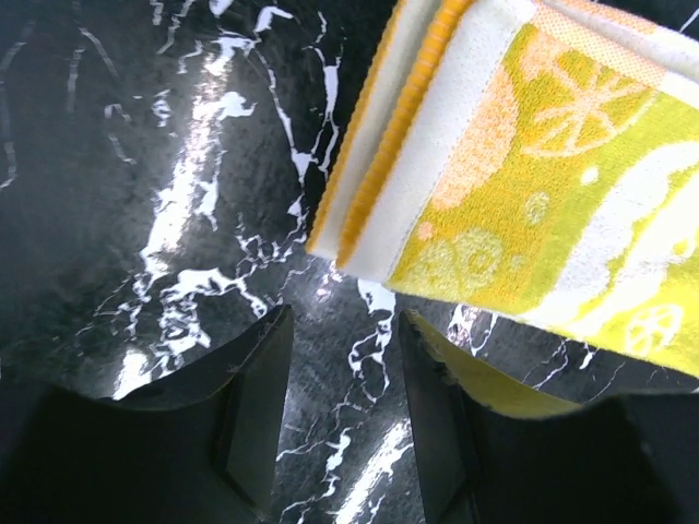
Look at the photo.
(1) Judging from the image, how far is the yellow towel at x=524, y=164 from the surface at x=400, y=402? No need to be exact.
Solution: Roughly 6 inches in a straight line.
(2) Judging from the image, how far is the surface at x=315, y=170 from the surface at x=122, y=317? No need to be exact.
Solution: Roughly 4 inches in a straight line.
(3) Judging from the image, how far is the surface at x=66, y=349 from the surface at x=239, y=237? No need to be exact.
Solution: Roughly 4 inches in a straight line.
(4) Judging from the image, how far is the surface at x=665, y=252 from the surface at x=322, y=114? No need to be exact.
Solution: Roughly 7 inches in a straight line.
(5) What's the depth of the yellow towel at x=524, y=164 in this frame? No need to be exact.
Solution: 6 inches or so.
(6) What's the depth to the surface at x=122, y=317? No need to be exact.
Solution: Around 8 inches.
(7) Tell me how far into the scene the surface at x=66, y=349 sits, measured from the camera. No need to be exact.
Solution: Its depth is about 8 inches.
